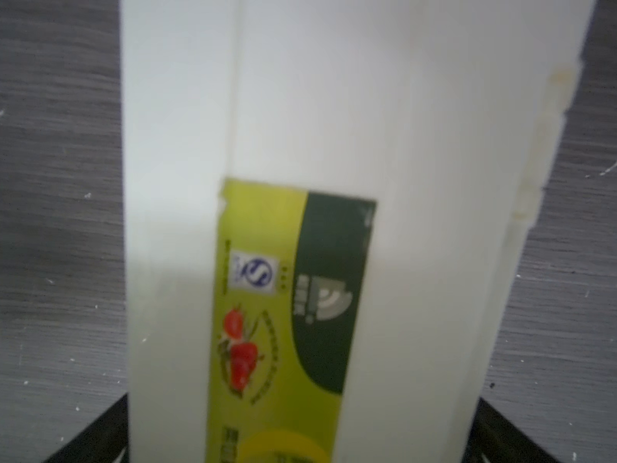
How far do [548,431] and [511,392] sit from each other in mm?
37

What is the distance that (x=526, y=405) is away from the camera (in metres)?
0.160

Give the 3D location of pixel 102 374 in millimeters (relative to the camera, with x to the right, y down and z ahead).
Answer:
(-133, 87, 171)

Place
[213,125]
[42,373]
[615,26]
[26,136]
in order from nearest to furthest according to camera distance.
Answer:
[213,125]
[615,26]
[26,136]
[42,373]

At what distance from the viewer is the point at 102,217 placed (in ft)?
0.502

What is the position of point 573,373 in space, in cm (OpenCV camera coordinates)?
(16.4, 8.2, 15.6)

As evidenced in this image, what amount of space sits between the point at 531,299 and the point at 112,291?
252 millimetres

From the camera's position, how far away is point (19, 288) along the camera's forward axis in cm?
16.4

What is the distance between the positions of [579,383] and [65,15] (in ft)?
1.151

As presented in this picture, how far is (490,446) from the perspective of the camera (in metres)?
0.066

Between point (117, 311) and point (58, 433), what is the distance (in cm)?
10.1

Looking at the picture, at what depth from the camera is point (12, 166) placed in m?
0.151

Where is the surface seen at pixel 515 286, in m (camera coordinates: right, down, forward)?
(0.122, 0.030, 0.149)

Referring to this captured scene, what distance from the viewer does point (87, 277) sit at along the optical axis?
160 millimetres

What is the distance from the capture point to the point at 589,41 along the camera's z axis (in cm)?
12.7

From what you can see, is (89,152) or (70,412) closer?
(89,152)

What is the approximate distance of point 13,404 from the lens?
17.8 centimetres

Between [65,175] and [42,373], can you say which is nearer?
[65,175]

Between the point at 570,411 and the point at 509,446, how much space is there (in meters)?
0.165

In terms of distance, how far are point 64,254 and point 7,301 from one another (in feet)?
0.167

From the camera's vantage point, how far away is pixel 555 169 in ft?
0.451

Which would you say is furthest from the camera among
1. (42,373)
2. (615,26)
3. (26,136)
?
(42,373)

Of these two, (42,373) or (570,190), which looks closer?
(570,190)
